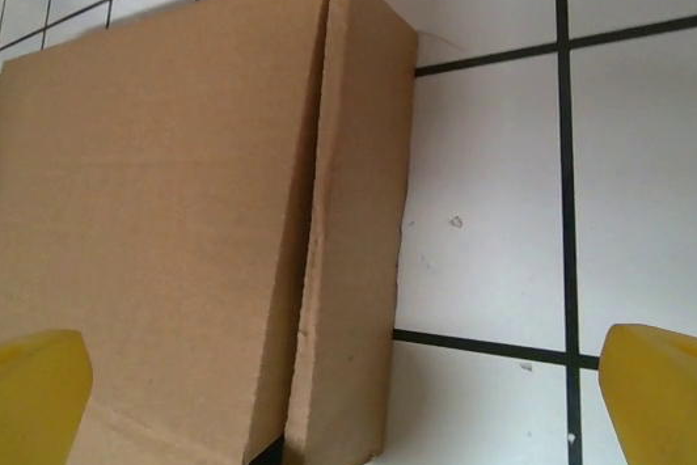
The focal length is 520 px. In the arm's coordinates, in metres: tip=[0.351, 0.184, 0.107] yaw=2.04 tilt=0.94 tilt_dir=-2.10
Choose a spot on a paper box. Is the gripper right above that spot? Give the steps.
Paper box: pixel (136, 224)
Going straight down, the gripper lands at: (517, 334)
Error right in the image ≈ -0.124 m
Error up in the image ≈ 0.041 m
Image right, in the arm's axes = (cos(yaw), sin(yaw)) = (cos(2.04), sin(2.04)) = (-0.452, 0.892)
Image up, in the arm's axes = (-sin(yaw), cos(yaw)) = (-0.892, -0.452)
Move = error right * image right + error up * image up = -0.124 * (-0.452, 0.892) + 0.041 * (-0.892, -0.452) = (0.019, -0.129) m
New position = tip + move = (0.351, 0.184) + (0.019, -0.129) = (0.370, 0.055) m
Distance to move = sqrt(0.019^2 + (-0.129)^2) = 0.130 m
Lined up (within 0.02 m)? 0.130 >= 0.02, so no
